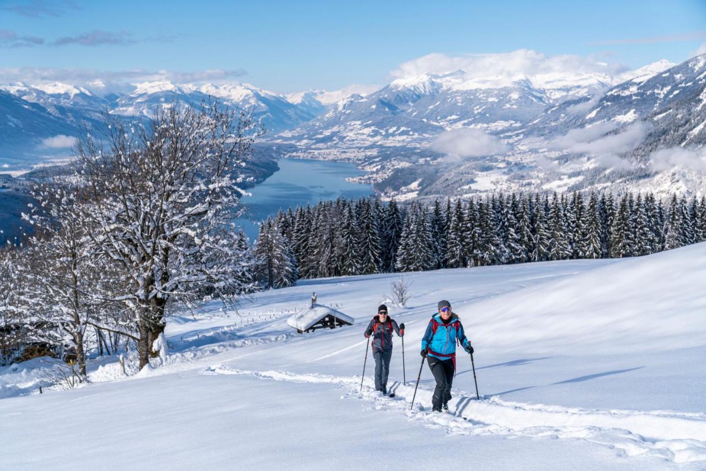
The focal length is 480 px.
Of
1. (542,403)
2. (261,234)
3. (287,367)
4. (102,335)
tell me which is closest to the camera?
(542,403)

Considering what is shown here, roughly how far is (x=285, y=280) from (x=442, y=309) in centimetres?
5369

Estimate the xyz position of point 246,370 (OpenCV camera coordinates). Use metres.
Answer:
(-3.51, 4.46, 15.93)

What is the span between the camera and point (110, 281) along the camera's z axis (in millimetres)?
22891

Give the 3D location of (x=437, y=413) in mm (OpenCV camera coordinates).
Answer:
(1351, 2838, 7691)

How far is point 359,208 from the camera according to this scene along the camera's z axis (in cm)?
6725

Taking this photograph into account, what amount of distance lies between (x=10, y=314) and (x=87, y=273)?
835 cm

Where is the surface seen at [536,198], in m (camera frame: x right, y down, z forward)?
(25.73, -5.13, 67.44)

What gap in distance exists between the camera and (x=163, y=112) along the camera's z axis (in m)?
18.7

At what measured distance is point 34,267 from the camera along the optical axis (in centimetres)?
2345

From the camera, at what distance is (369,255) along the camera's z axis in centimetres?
6569

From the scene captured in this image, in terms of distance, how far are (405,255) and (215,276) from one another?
152ft

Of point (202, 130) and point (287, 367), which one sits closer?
point (287, 367)

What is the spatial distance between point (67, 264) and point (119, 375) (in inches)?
209

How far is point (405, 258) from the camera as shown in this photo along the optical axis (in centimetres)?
6341

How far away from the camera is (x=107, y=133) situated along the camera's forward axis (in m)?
18.6

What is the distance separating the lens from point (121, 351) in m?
36.7

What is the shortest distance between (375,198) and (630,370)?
6386 cm

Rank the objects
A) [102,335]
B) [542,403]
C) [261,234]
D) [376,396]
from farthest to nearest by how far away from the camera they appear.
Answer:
[261,234], [102,335], [376,396], [542,403]

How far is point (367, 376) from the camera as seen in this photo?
11727 millimetres

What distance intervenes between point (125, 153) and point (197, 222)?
3.61m

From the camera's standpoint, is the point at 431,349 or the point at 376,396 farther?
the point at 376,396

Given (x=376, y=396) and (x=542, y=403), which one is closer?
(x=542, y=403)
